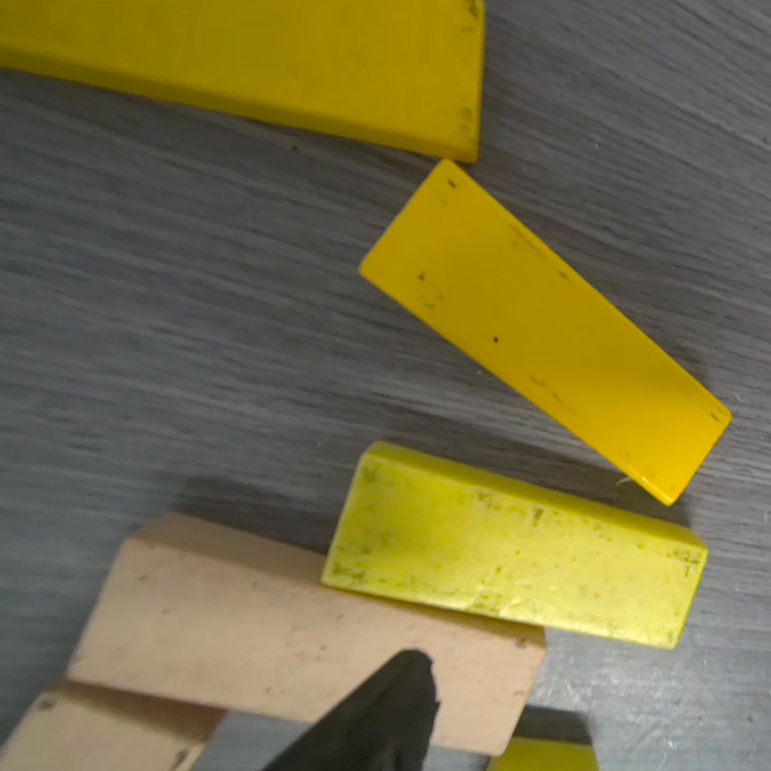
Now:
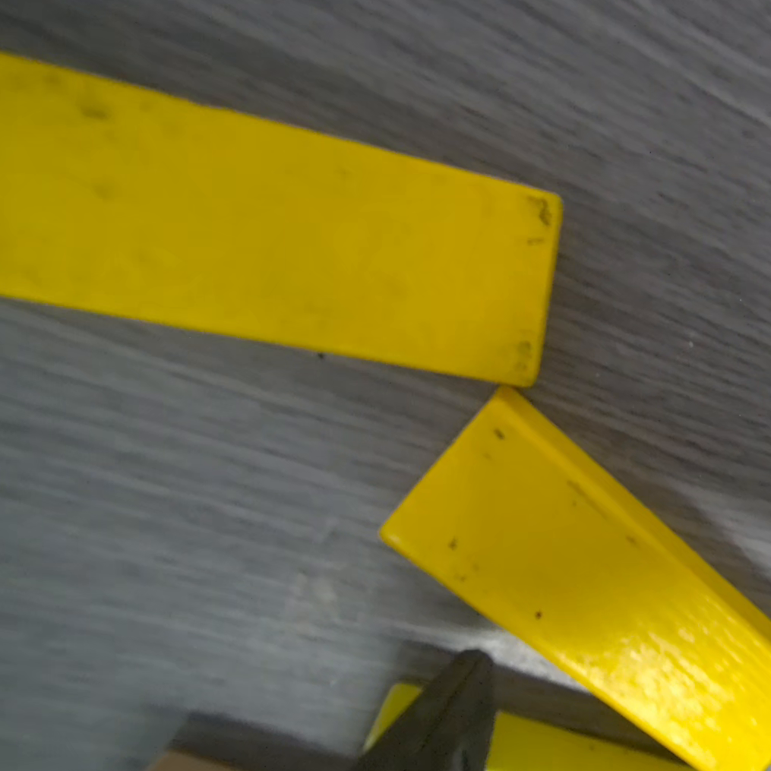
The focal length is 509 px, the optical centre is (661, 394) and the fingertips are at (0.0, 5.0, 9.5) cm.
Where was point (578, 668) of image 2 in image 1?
[531, 386]
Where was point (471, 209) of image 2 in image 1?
[416, 3]
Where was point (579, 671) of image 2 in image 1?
[532, 389]
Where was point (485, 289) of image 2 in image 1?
[431, 64]
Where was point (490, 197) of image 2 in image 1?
out of view
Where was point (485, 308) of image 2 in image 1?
[433, 79]
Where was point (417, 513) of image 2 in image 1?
[389, 249]
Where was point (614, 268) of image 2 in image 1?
[530, 82]
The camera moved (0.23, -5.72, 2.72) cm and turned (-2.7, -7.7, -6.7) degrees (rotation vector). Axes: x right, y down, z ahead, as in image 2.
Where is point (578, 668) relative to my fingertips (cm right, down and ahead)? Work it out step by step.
Match in image 1: (531, 386)
Lens distortion: small
With the camera's turn undone = (531, 386) rotated by (2.7, 7.7, 6.7) degrees = (605, 352)
Disparity in y = 352 - 668 = -316 px
Pixels from centre = 352 - 394 = -42 px
Depth = (focal length * move down - pixels from centre * move ahead) / disparity = (509 * (-5.72) - (-42) * 2.72) / (-316) = (-2911.48 - (-114.24)) / (-316) = -2797.24 / (-316) = 8.9 cm
Right of the camera: about -1.5 cm
Down from the camera: about 4.5 cm
Offset = (right, down, depth) - fingertips = (-1.5, 4.5, 8.9) - (0.0, 5.0, 9.5) = (-1.5, -0.5, -0.6) cm
Between the fingers? yes
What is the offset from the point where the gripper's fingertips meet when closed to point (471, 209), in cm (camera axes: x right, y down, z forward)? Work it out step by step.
Match in image 1: (416, 3)
Lens distortion: small, but non-square pixels can throw off triangulation
Estimated depth: about 7.6 cm
Right of the camera: about -2.9 cm
Down from the camera: about -2.6 cm
Offset = (right, down, depth) - fingertips = (-2.9, -2.6, 7.6) - (0.0, 5.0, 9.5) = (-2.9, -7.6, -1.9) cm
Between the fingers? no
